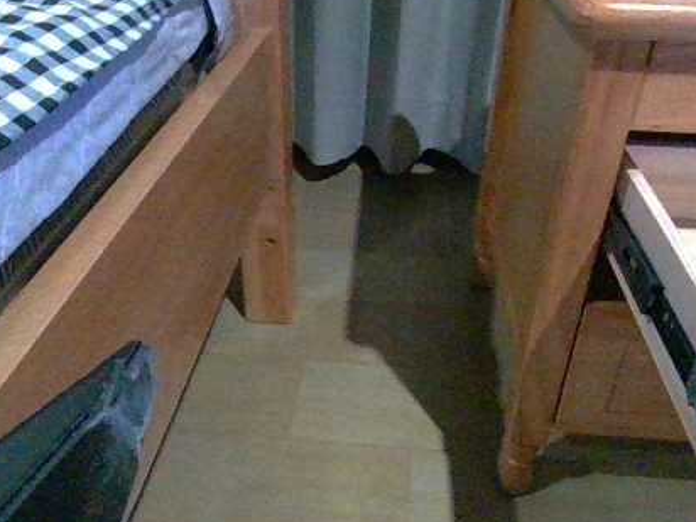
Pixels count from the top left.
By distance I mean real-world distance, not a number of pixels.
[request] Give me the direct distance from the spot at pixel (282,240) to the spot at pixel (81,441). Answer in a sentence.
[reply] The spot at pixel (282,240) and the spot at pixel (81,441) are 0.707 m apart.
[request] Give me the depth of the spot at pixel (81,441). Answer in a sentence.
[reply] As far as I can tell, the spot at pixel (81,441) is 0.081 m from the camera.
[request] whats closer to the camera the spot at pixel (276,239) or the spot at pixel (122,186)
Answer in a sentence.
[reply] For the spot at pixel (276,239) versus the spot at pixel (122,186), closer to the camera is the spot at pixel (122,186).
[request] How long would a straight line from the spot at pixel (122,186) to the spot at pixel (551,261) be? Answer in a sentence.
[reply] The spot at pixel (122,186) and the spot at pixel (551,261) are 0.310 m apart.
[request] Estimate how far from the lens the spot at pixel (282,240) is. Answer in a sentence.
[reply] The camera sees the spot at pixel (282,240) at a depth of 0.785 m.
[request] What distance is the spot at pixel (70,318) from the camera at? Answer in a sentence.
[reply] Looking through the camera, the spot at pixel (70,318) is about 0.299 m away.
